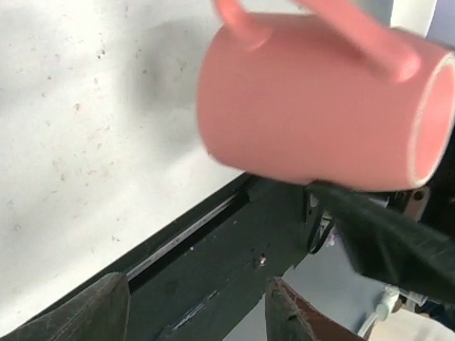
<question>In which lateral direction, left or right, does the pink mug sit relative to the gripper?</question>
<answer>right</answer>
<question>In the approach direction, what's the distance between the fingertips and the pink mug? No need to be exact.</question>
<answer>78 millimeters</answer>
